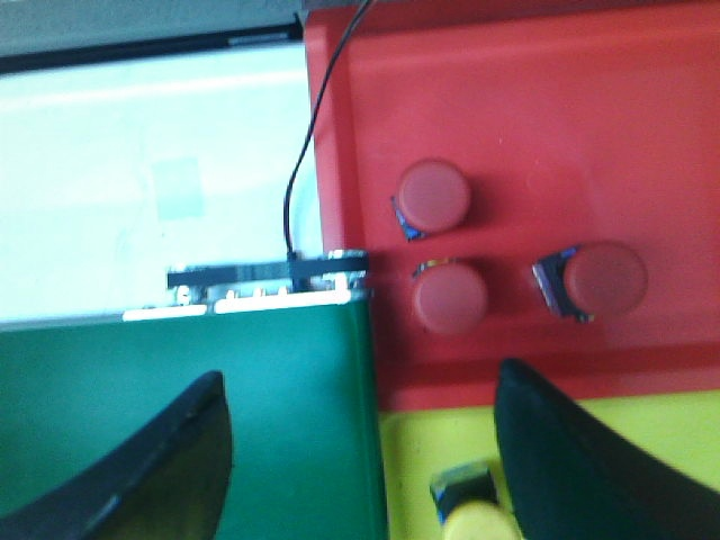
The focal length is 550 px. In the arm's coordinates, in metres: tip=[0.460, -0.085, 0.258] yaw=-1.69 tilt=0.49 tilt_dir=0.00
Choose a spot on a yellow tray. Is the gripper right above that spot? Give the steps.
Yellow tray: pixel (416, 451)
Where the gripper would land: (393, 354)
Gap right in the picture ≈ 0.013 m
Gap up in the picture ≈ -0.059 m
Picture right, in the arm's axes = (cos(yaw), sin(yaw)) = (cos(-1.69), sin(-1.69)) = (-0.119, -0.993)
Picture up, in the arm's axes = (-sin(yaw), cos(yaw)) = (0.993, -0.119)
Move = gap right · picture right + gap up · picture up = 0.013 · (-0.119, -0.993) + (-0.059) · (0.993, -0.119) = (-0.060, -0.006) m
Target = tip + move = (0.460, -0.085) + (-0.060, -0.006) = (0.400, -0.091) m
Distance to move = √((-0.060)² + (-0.006)²) = 0.060 m
Lined up (within 0.02 m)? 0.060 ≥ 0.02, so no
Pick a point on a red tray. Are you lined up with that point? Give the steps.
Red tray: pixel (518, 113)
Where the gripper would land: (393, 354)
Gap right in the picture ≈ 0.083 m
Gap up in the picture ≈ 0.149 m
Picture right, in the arm's axes = (cos(yaw), sin(yaw)) = (cos(-1.69), sin(-1.69)) = (-0.119, -0.993)
Picture up, in the arm's axes = (-sin(yaw), cos(yaw)) = (0.993, -0.119)
Move = gap right · picture right + gap up · picture up = 0.083 · (-0.119, -0.993) + 0.149 · (0.993, -0.119) = (0.138, -0.100) m
Target = tip + move = (0.460, -0.085) + (0.138, -0.100) = (0.598, -0.185) m
Distance to move = √(0.138² + (-0.100)²) = 0.170 m
Lined up (within 0.02 m)? 0.170 ≥ 0.02, so no
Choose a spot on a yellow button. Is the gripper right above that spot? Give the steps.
Yellow button: pixel (478, 512)
Where the gripper would land: (393, 354)
Gap right in the picture ≈ 0.040 m
Gap up in the picture ≈ -0.072 m
Picture right, in the arm's axes = (cos(yaw), sin(yaw)) = (cos(-1.69), sin(-1.69)) = (-0.119, -0.993)
Picture up, in the arm's axes = (-sin(yaw), cos(yaw)) = (0.993, -0.119)
Move = gap right · picture right + gap up · picture up = 0.040 · (-0.119, -0.993) + (-0.072) · (0.993, -0.119) = (-0.076, -0.031) m
Target = tip + move = (0.460, -0.085) + (-0.076, -0.031) = (0.384, -0.116) m
Distance to move = √((-0.076)² + (-0.031)²) = 0.082 m
Lined up (within 0.02 m)? 0.082 ≥ 0.02, so no
